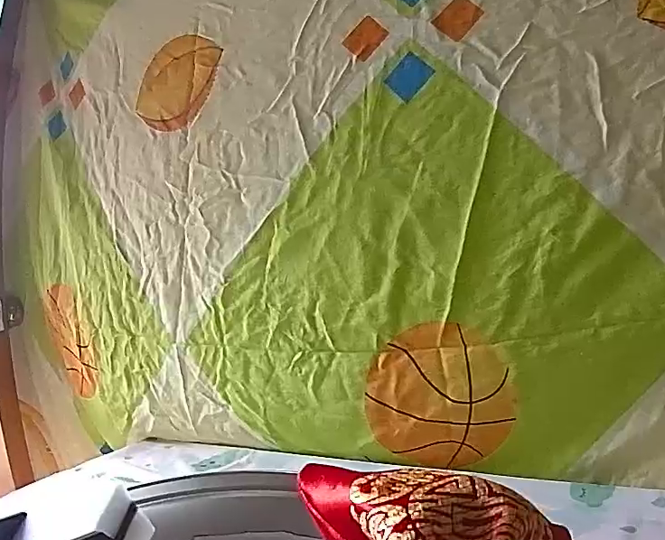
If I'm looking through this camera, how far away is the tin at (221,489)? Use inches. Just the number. 14
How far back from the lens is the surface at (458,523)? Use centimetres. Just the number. 10
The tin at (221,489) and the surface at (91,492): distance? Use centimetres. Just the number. 20
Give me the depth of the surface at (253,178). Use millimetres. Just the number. 566
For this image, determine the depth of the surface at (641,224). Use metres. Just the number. 0.38
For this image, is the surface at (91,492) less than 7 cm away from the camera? No.
